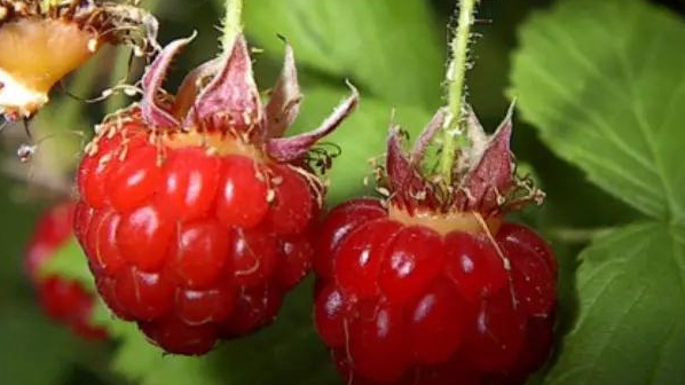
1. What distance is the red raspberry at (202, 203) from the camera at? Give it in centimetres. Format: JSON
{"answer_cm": 11.6}
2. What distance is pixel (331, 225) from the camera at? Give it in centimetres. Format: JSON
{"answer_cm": 12.2}
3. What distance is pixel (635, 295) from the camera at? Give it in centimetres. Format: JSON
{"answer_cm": 12.8}
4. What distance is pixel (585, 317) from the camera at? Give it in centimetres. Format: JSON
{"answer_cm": 12.7}
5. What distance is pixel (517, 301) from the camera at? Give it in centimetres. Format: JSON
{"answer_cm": 11.9}
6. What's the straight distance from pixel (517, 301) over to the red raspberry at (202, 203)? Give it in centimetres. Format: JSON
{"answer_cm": 2.0}
